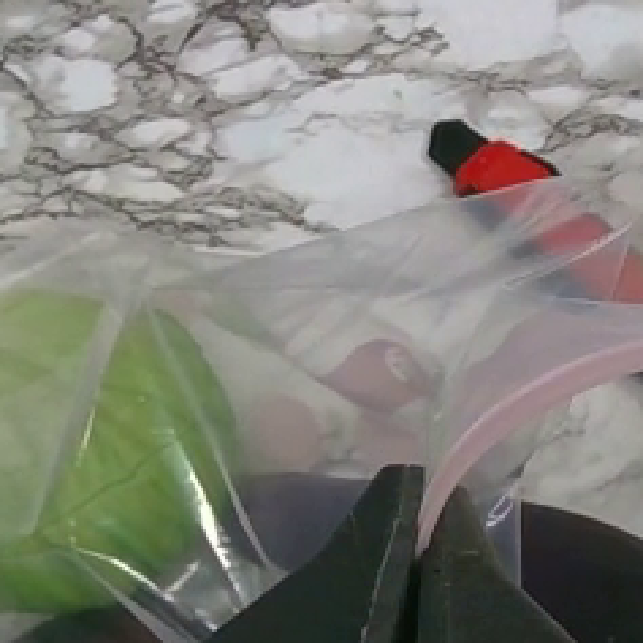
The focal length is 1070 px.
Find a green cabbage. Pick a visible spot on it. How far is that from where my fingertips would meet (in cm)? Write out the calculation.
Where the fingertips would meet: pixel (417, 510), depth ≈ 14.9 cm
Green cabbage: pixel (66, 443), depth ≈ 28.1 cm
Ahead = object depth - fingertip depth = 28.1 - 14.9 = 13.2 cm
Right of the fingertips ≈ -9.9 cm
Down from the fingertips ≈ -0.1 cm
Total distance = √(ahead² + right² + down²) = √(13.2² + (-9.9)² + (-0.1)²) = 16.5 cm
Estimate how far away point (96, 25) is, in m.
0.393
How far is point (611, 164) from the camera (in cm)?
41.5
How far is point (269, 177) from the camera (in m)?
0.392
